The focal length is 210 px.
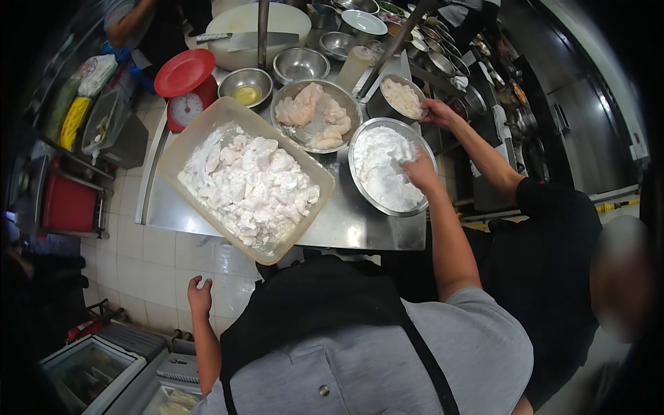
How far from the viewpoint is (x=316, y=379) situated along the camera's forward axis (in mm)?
162

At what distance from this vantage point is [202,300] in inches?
16.95

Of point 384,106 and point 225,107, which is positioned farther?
point 384,106

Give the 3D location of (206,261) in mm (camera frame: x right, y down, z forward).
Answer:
(-799, 291, 1159)

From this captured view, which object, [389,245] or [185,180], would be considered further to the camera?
[389,245]

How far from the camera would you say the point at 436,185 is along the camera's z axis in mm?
399

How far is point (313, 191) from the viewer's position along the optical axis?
1.714 ft

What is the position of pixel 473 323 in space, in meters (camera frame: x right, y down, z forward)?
(0.151, 0.115, 0.168)

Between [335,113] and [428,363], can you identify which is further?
[335,113]

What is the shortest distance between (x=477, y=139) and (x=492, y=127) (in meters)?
1.004

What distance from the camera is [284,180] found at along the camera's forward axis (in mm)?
460

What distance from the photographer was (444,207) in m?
0.386

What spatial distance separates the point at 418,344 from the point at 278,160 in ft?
1.437

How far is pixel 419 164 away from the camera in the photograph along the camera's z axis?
417mm

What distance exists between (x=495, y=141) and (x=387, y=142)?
1116 mm

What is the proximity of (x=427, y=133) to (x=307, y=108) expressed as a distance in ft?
4.064

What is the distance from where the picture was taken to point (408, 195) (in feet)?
1.757

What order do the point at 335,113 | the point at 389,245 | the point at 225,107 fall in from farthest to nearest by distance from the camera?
the point at 389,245
the point at 335,113
the point at 225,107

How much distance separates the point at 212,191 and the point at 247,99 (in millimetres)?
285

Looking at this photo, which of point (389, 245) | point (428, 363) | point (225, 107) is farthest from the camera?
point (389, 245)

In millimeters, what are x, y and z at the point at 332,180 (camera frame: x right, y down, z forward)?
(-1, -74, 449)

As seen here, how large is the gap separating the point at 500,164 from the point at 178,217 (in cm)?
86.3

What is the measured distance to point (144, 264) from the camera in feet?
3.455
